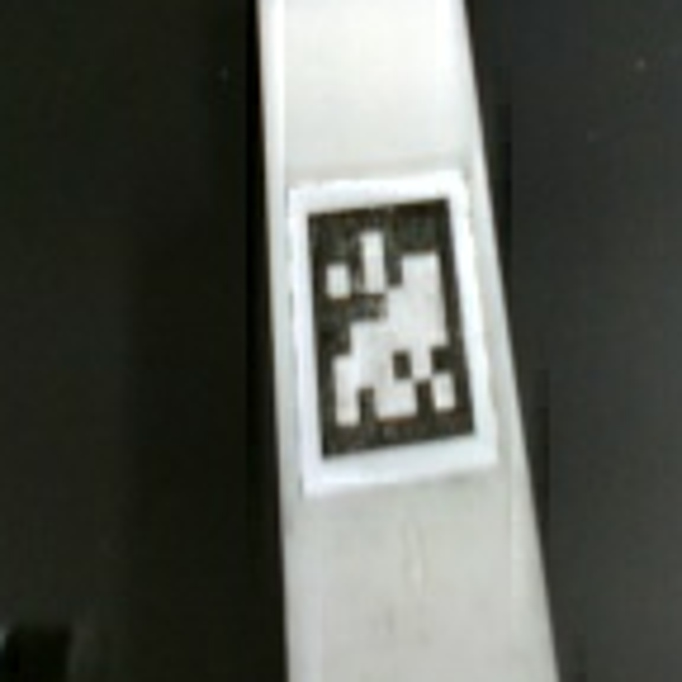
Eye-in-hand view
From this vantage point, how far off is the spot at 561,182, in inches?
About 5.5 inches from the camera.
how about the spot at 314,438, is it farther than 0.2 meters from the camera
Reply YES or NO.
NO
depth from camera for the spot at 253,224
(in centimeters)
The spot at 253,224 sits about 13.4 centimeters away.
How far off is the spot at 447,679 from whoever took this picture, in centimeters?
The depth is 8.1 centimeters.
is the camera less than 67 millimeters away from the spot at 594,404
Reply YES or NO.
NO
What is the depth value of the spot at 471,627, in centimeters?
It's 8.3 centimeters away.
